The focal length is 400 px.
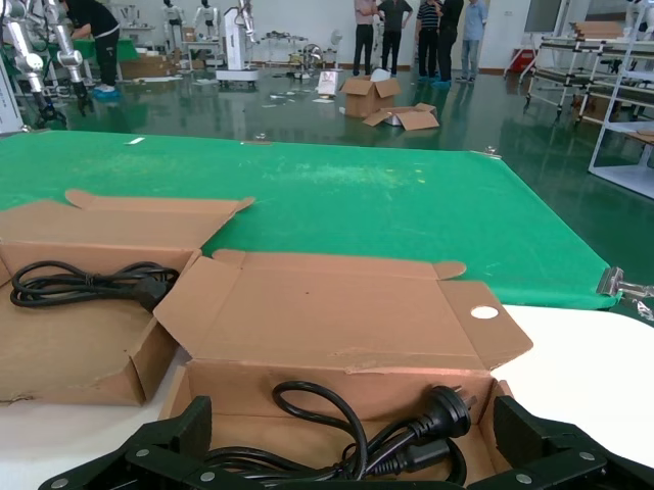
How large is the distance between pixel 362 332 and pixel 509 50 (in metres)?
6.350

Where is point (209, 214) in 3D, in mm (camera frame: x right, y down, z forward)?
(-181, -49, 608)

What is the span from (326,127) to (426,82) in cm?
245.9

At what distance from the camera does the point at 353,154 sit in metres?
0.881

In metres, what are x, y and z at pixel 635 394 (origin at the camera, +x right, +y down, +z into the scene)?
(0.275, 0.133, 0.356)

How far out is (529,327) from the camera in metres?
0.433

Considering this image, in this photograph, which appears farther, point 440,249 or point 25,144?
point 25,144

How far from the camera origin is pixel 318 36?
18.597 ft

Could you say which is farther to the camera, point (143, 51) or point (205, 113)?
point (143, 51)

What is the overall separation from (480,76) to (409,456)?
6.585 meters

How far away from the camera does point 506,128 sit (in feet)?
11.760

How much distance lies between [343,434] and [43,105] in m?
2.431

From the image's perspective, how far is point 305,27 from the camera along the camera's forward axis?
5.634 metres

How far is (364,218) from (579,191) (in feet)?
7.713

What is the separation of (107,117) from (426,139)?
9.331 feet

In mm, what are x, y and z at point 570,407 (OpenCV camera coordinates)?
(209, 139, 342)

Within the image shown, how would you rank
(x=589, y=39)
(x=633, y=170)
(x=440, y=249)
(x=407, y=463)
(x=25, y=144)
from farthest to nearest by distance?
(x=589, y=39), (x=633, y=170), (x=25, y=144), (x=440, y=249), (x=407, y=463)

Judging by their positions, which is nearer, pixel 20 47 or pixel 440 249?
pixel 440 249

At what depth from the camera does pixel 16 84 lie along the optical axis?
2.270m

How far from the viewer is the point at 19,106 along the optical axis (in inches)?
90.54

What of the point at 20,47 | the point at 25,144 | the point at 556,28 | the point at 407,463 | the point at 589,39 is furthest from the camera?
the point at 556,28

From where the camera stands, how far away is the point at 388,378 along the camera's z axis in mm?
310

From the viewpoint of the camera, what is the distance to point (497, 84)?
17.888ft
